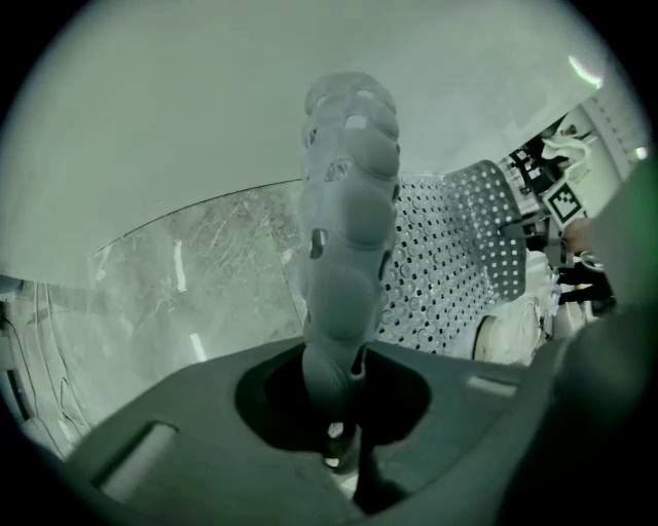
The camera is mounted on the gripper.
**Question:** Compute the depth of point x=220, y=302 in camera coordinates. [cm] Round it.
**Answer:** 17 cm

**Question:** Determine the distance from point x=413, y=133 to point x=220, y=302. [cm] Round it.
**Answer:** 37 cm

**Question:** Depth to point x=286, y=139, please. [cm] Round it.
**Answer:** 16 cm

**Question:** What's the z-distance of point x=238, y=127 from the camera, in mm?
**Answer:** 119 mm

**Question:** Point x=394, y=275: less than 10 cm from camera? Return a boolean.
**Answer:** false

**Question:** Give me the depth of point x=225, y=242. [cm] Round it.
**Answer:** 18 cm

